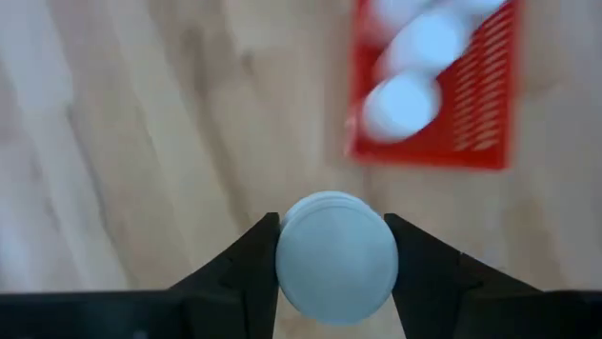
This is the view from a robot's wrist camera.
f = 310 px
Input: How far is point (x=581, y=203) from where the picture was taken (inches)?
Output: 10.4 in.
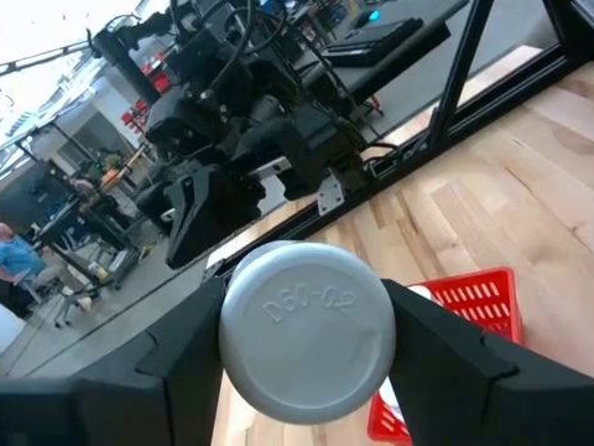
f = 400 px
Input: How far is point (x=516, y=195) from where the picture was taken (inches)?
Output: 19.4 in.
